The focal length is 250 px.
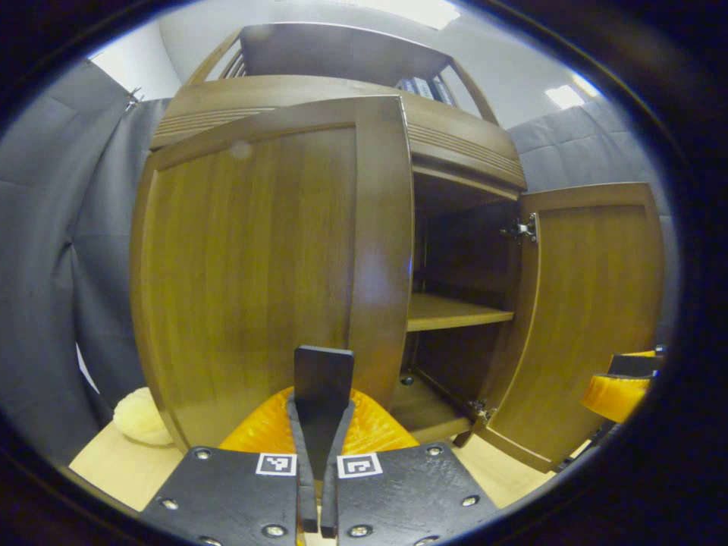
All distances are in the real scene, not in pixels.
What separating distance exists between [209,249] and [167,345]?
93 mm

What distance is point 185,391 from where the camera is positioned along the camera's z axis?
5.20 inches

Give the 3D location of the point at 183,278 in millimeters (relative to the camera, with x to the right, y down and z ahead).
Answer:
(-124, 4, 134)

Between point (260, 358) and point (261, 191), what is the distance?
0.398 ft

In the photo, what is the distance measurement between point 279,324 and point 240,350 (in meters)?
0.038

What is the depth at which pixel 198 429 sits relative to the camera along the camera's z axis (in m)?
0.134

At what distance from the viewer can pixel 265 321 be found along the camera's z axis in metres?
0.135

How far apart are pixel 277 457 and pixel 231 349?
0.332ft

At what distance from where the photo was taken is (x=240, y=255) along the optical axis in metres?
0.135

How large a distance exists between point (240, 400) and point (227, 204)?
0.161 metres

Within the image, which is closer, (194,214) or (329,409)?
(329,409)

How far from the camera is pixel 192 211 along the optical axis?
0.132 meters

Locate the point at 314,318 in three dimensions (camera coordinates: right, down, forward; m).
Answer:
(-0.027, 0.030, 0.132)

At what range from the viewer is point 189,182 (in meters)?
0.128

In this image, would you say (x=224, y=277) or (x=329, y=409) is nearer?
(x=329, y=409)

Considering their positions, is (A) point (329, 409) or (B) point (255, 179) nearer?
(A) point (329, 409)

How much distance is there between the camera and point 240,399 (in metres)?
0.140

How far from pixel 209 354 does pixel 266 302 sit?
0.218 feet

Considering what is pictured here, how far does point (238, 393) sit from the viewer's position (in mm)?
139

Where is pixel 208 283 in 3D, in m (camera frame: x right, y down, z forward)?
(-0.102, 0.008, 0.136)

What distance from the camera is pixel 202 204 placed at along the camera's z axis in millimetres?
132
